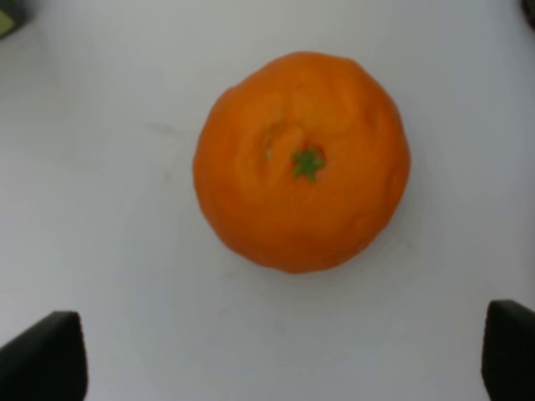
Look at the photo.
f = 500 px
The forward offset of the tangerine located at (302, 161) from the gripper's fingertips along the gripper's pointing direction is 2 inches.
